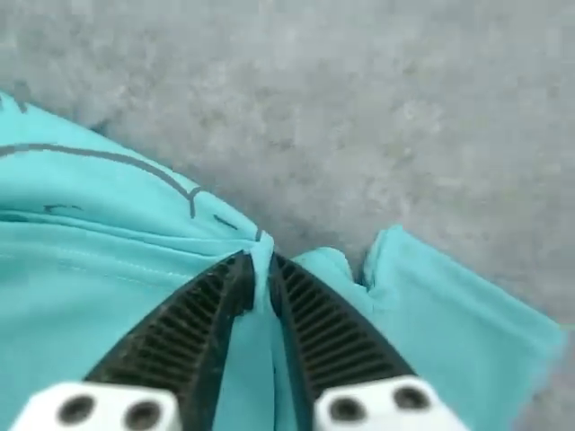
Is point <404, 397> or point <343, 67> the nearer one?
point <404, 397>
Which is more close to camera, point <303, 161> or point <236, 295>?
point <236, 295>
does point <119, 325> sit further than 70mm away from the lens
Yes
